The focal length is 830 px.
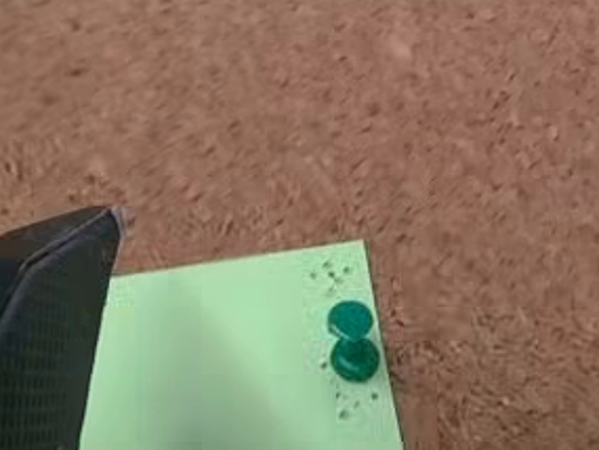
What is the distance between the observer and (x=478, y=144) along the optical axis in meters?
0.154

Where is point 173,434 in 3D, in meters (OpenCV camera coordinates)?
(-0.019, 0.031, 0.126)

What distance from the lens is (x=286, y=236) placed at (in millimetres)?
144

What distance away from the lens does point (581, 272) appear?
0.462 feet

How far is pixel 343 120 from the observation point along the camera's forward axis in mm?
156

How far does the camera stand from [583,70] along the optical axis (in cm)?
16.3

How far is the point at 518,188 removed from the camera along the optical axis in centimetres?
14.9

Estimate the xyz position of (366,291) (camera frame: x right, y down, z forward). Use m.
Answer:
(0.011, 0.011, 0.138)

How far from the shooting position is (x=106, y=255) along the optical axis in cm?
10.1

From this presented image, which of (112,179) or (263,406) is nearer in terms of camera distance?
(263,406)

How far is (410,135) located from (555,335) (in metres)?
0.045

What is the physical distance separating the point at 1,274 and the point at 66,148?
0.077 meters

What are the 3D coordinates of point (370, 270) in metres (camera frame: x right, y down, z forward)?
(0.012, 0.007, 0.141)

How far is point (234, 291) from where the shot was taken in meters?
0.138

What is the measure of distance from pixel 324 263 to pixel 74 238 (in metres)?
0.057

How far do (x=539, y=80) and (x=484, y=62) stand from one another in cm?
1.1

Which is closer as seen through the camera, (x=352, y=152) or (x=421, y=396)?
(x=421, y=396)

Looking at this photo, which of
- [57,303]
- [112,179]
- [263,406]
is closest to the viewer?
[57,303]

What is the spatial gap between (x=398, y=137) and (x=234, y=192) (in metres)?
0.032

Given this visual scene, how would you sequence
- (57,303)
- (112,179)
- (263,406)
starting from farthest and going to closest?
(112,179) > (263,406) > (57,303)

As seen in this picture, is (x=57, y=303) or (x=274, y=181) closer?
(x=57, y=303)

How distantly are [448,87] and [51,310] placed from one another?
0.328ft

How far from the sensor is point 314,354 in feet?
0.434
